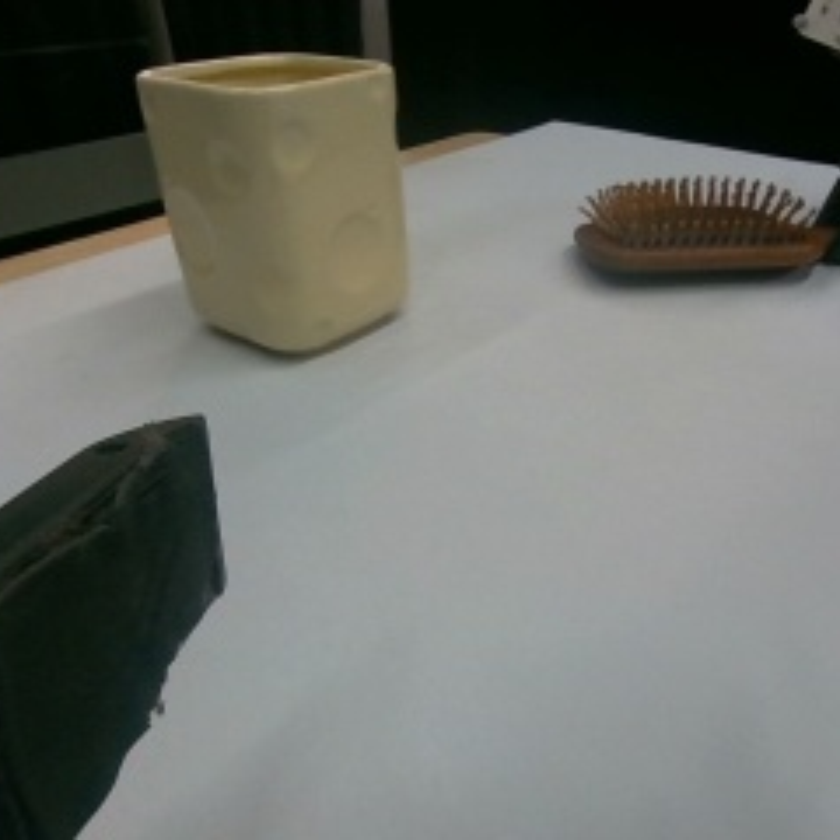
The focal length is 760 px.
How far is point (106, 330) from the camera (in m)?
0.357
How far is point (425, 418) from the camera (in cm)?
29.3
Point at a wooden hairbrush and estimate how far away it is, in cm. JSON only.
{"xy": [666, 222], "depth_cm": 41.7}
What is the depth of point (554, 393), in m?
0.310
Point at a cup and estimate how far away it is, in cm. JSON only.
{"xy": [271, 127], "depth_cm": 27.4}
